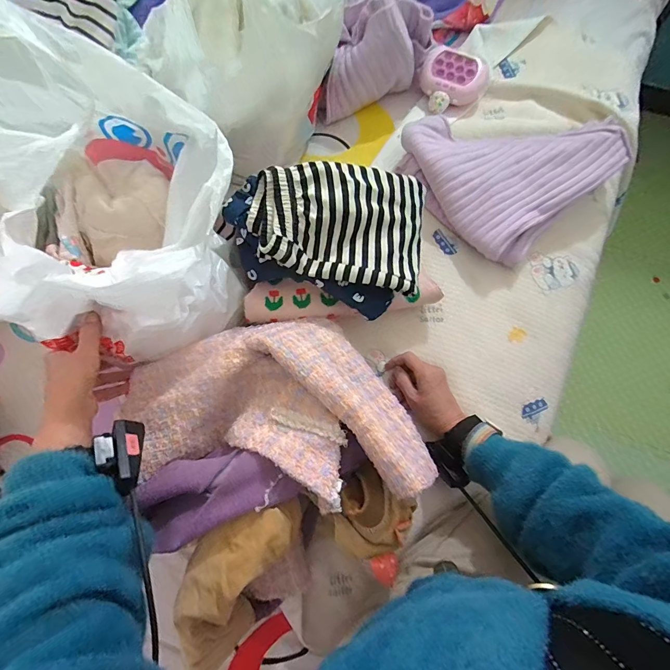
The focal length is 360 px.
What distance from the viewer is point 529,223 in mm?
563

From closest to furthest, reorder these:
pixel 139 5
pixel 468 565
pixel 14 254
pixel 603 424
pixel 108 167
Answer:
pixel 14 254, pixel 468 565, pixel 108 167, pixel 139 5, pixel 603 424

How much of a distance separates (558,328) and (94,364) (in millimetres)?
656

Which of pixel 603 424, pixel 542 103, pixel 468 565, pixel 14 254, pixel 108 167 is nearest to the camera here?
pixel 14 254

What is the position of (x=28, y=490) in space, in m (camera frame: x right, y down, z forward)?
(-0.241, 0.122, 0.280)

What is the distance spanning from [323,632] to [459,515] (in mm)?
238

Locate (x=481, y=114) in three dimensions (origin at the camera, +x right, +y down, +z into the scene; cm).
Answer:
(26.7, -40.3, 64.9)

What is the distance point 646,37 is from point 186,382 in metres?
0.934

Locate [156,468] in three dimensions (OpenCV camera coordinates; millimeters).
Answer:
(-201, 150, 401)

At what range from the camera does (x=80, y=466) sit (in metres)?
0.311

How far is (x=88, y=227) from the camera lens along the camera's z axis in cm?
42.8

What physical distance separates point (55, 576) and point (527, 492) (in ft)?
1.377

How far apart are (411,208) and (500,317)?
0.232 m

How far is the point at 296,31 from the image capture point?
0.459m

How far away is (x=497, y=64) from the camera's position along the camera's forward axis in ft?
2.176

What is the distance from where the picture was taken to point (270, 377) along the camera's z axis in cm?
44.9

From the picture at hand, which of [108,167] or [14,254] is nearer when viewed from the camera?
[14,254]

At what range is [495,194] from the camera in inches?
21.85

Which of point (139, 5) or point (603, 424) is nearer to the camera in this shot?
point (139, 5)

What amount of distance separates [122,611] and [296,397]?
0.239m

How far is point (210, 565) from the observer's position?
365mm

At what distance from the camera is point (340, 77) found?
23.83 inches

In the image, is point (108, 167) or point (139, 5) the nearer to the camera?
point (108, 167)
